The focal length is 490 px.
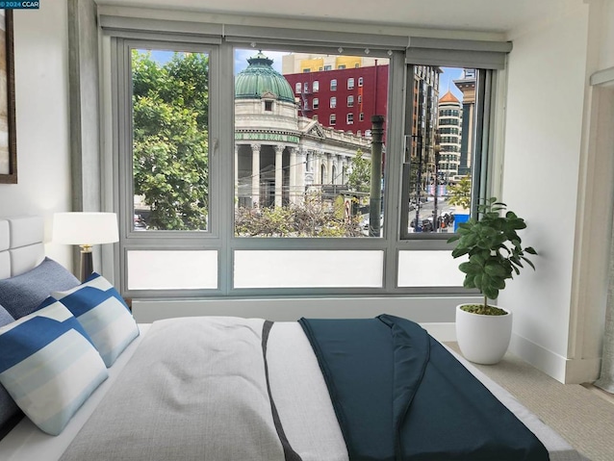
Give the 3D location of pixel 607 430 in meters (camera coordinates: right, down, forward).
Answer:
(1.69, 1.12, 2.72)

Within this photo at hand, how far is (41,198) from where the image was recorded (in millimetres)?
2900

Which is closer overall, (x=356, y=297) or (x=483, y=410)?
(x=483, y=410)

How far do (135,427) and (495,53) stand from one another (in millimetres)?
4013

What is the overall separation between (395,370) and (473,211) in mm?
2750

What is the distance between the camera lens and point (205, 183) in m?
4.01

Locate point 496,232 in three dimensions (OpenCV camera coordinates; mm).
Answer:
(1404, 14, 3602)

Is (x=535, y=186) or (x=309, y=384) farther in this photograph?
(x=535, y=186)

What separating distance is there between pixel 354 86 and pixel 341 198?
981mm

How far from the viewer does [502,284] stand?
3.59 meters

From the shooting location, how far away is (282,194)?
4.16 metres

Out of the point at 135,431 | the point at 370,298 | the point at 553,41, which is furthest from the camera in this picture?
the point at 370,298

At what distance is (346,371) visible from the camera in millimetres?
2024

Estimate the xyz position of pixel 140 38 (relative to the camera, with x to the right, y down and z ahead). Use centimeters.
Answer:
(-128, -149, 375)

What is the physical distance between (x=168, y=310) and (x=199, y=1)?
2.37 metres

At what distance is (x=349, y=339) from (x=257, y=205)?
6.49ft

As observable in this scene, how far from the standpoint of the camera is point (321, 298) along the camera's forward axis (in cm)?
413

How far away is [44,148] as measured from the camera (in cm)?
293

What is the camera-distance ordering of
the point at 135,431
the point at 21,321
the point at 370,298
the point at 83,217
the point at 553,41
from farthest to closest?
the point at 370,298 > the point at 553,41 > the point at 83,217 > the point at 21,321 > the point at 135,431

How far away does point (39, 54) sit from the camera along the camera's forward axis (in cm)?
284

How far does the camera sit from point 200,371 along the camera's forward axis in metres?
1.82

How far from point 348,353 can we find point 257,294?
6.61 feet

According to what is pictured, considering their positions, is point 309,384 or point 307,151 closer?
point 309,384
